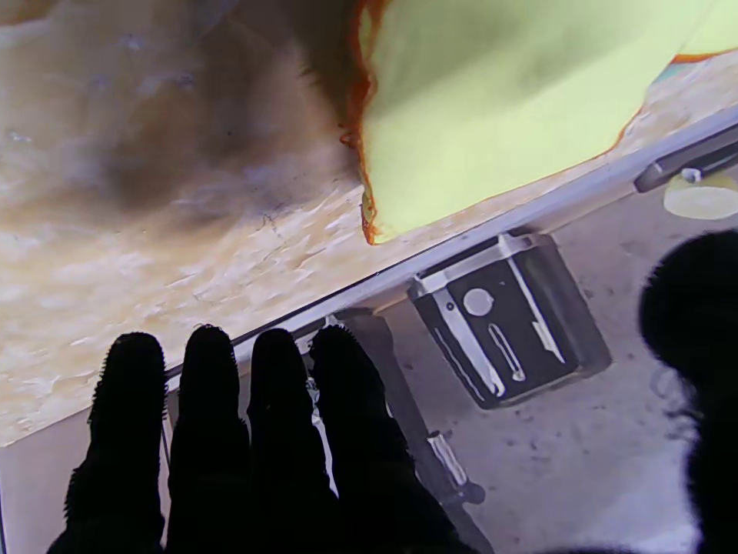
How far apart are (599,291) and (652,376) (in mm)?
63

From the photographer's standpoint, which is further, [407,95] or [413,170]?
[413,170]

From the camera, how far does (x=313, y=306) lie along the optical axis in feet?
1.10

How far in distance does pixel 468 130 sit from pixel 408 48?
0.04 metres

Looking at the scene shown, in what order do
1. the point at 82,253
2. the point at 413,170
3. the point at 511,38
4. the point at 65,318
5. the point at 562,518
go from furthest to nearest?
the point at 562,518, the point at 65,318, the point at 82,253, the point at 413,170, the point at 511,38

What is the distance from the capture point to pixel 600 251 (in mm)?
315

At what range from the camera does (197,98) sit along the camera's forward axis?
0.12 meters

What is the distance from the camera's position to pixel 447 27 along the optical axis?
0.09 metres

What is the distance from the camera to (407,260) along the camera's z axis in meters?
0.34

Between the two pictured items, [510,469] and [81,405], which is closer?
[510,469]

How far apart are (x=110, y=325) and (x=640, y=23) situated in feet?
0.88

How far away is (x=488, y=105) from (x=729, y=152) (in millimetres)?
281

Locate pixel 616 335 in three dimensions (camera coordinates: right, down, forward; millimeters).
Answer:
(167, 40, 302)

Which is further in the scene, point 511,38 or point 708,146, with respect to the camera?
point 708,146

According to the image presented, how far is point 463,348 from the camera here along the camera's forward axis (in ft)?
1.05

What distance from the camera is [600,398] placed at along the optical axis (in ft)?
0.97

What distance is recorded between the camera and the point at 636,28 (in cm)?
11.3

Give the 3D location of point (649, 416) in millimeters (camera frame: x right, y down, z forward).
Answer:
(180, 90, 290)

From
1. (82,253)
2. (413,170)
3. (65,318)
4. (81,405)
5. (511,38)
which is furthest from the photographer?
(81,405)

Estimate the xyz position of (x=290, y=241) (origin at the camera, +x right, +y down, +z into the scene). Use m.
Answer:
(-0.043, -0.020, 0.226)

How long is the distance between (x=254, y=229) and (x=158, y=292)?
0.07 m

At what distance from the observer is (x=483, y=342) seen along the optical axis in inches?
12.49

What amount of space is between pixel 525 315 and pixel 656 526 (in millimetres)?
148
